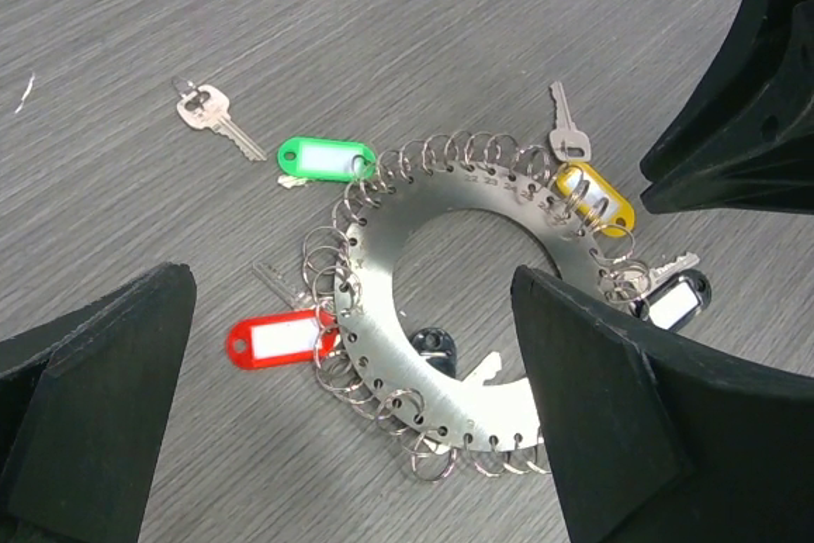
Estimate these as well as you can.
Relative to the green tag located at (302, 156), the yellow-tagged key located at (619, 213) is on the right in the image.
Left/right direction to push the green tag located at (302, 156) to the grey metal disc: right.
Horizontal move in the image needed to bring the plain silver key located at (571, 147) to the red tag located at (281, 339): left.
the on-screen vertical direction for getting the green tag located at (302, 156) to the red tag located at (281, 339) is down
